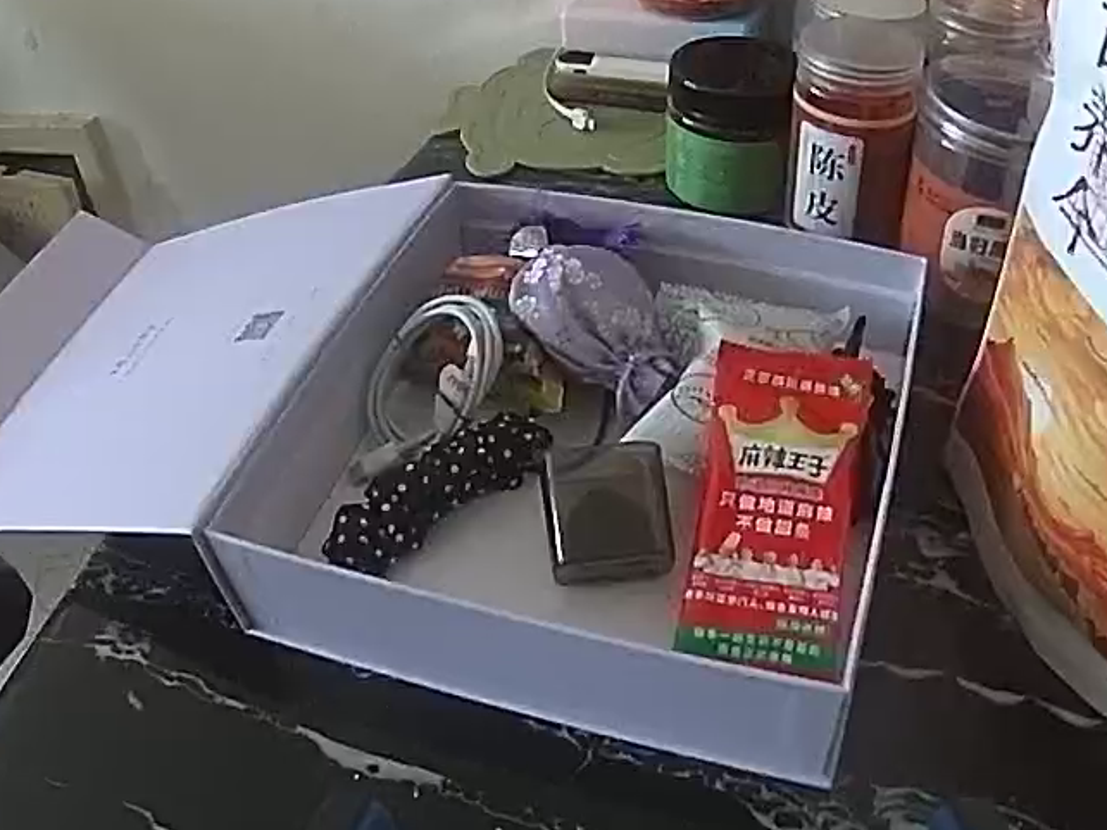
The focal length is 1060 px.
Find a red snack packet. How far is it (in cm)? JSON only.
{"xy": [773, 580], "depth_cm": 36.5}
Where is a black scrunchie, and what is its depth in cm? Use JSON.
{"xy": [381, 527], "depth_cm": 39.0}
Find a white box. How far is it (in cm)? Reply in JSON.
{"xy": [142, 387], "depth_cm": 42.5}
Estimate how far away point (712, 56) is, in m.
0.511
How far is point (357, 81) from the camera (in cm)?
73.8
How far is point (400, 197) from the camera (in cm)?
46.9
